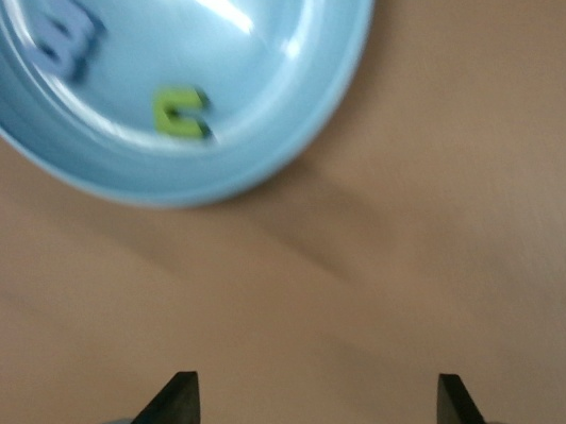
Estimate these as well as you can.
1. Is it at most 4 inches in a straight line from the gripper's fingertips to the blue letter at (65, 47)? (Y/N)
N
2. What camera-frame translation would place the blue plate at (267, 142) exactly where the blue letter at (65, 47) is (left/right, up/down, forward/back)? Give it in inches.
left by 4 inches, up by 2 inches, back by 0 inches
